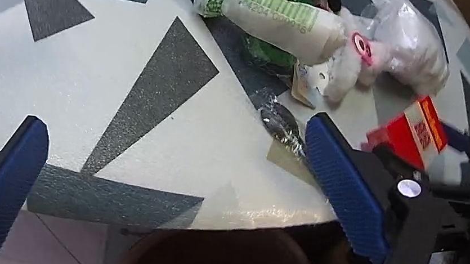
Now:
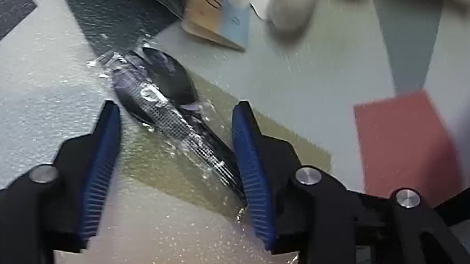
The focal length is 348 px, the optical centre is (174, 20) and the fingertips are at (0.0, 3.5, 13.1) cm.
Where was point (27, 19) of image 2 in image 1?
[215, 78]
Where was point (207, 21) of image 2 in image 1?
[303, 93]
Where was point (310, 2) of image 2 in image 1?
[347, 90]
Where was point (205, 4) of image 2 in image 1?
[302, 84]
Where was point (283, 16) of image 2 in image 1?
[335, 95]
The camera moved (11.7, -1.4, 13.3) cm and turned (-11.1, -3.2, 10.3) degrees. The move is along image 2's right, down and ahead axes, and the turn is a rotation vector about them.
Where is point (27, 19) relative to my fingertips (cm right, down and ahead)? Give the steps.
Same point in image 1: (215, 78)
Lens distortion: large, but it mostly cancels out here
With the camera's turn undone = (215, 78) rotated by (11.1, 3.2, -10.3) degrees = (238, 1)
Parallax in x = 238 - 27 = 211 px
Pixels from centre = 238 - 174 = 64 px
Depth = (focal length * move right - pixels from centre * move ahead) / parallax = (348 * 11.7 - 64 * 13.3) / 211 = (4071.6 - 851.2) / 211 = 3220.4 / 211 = 15.3 cm
Right of the camera ≈ -6.9 cm
Down from the camera ≈ -0.1 cm
From the fingertips = (right, down, depth) - fingertips = (-6.9, -0.1, 15.3) - (0.0, 3.5, 13.1) = (-6.9, -3.6, 2.2) cm
Would the fingertips close on that exact spot? no
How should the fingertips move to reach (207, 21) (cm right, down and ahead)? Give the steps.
Same point in image 1: (303, 93)
Lens distortion: too large to triangulate
Estimated depth ≈ 14.6 cm
Right of the camera = (x - centre x) * depth / focal length = (207 - 174) * 14.6 / 348 = 1.4 cm
Down from the camera = (y - centre y) * depth / focal length = (21 - 20) * 14.6 / 348 = 0.0 cm
From the fingertips = (right, down, depth) - fingertips = (1.4, 0.0, 14.6) - (0.0, 3.5, 13.1) = (1.4, -3.5, 1.5) cm
Would the fingertips close on that exact spot? no
